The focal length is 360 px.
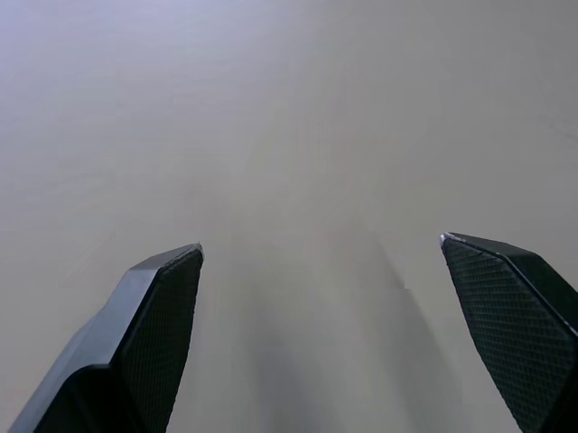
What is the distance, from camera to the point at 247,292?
123 mm

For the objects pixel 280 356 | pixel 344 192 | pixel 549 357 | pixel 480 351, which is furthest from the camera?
pixel 344 192

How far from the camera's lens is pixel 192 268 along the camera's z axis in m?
0.092

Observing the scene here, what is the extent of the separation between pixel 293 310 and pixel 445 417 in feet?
0.178

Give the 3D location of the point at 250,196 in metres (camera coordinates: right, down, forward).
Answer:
(-0.016, -0.008, 0.147)

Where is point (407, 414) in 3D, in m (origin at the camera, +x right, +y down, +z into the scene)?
(0.035, 0.058, 0.103)

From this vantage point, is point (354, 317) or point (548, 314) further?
point (354, 317)

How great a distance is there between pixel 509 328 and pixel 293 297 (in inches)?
2.67

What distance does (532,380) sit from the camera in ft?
0.210

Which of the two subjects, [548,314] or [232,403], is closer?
[548,314]

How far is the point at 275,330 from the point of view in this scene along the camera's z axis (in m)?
0.116

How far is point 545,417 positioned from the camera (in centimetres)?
6.1

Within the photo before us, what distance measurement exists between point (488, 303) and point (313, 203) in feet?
0.258

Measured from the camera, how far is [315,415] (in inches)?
4.07

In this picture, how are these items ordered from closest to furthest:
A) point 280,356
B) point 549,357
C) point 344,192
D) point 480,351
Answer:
point 549,357
point 480,351
point 280,356
point 344,192

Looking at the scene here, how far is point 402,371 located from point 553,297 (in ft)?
0.193

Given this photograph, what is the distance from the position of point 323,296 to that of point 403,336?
0.029 meters

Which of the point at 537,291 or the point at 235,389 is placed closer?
the point at 537,291

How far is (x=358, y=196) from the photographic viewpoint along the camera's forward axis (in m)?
0.145

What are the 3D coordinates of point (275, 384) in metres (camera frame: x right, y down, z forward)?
(-0.004, 0.052, 0.107)

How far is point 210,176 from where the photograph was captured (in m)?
0.153

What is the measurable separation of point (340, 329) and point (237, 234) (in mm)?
51

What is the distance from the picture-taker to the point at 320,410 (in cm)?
10.4
